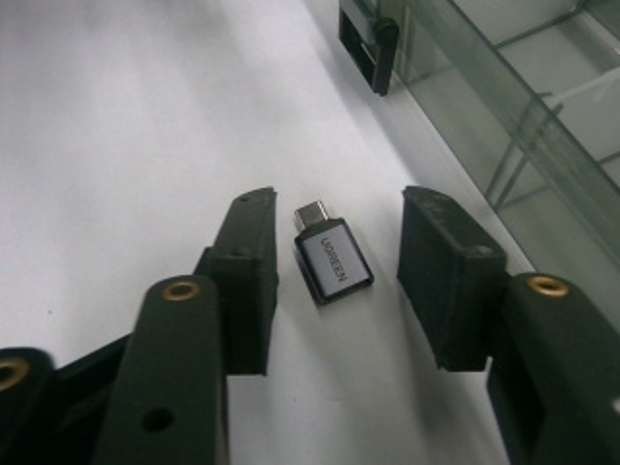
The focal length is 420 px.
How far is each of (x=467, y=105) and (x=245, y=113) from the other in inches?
2.75

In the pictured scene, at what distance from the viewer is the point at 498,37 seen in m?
0.128

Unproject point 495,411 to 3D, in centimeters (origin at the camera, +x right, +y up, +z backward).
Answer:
(3.0, -2.9, -6.9)

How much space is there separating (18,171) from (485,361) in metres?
0.149

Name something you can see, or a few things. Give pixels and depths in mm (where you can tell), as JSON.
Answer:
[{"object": "small grey plug adapter", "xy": [334, 254], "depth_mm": 104}, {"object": "box wall", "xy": [576, 126]}]

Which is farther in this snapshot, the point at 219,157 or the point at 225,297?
the point at 219,157

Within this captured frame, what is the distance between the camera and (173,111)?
0.458 feet

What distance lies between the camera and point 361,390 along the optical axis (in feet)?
0.321

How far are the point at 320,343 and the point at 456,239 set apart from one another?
0.154ft

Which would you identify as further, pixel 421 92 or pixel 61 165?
pixel 61 165

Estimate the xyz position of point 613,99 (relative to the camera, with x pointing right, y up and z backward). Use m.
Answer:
(0.059, 0.026, -0.082)

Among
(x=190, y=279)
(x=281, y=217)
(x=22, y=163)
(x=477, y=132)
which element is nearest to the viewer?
(x=190, y=279)

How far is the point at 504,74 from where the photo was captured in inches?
3.08

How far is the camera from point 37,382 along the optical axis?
5.2 cm

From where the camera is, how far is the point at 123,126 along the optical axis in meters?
0.140

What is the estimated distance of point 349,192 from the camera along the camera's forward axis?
0.119 metres

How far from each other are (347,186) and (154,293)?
67 mm

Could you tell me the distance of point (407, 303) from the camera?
0.343 feet
